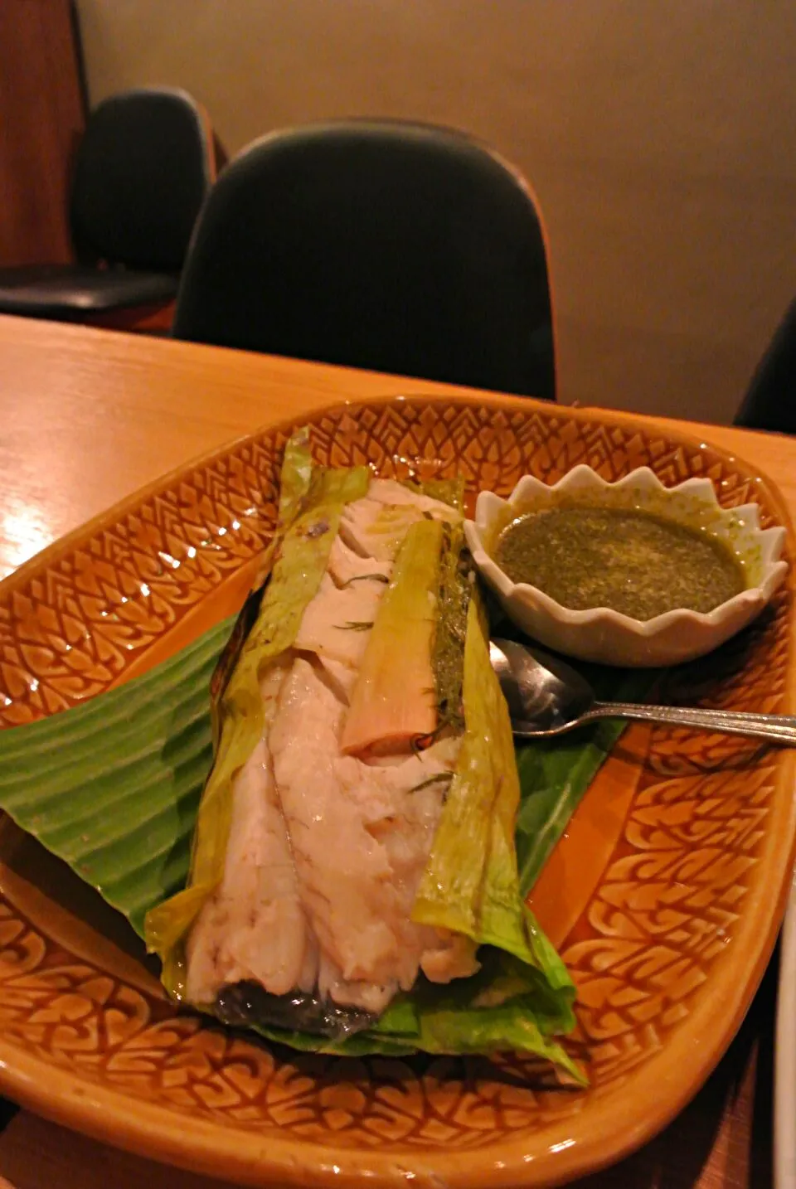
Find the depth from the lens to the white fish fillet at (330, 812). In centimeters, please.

23.9cm, roughly.

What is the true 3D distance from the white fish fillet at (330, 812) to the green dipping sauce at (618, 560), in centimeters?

Around 14.4cm, point to point.

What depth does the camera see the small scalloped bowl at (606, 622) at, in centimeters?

Depth: 29.3cm.

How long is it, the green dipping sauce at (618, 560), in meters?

Best guess, 0.080m.

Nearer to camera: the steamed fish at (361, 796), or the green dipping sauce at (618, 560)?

Pretty sure it's the steamed fish.

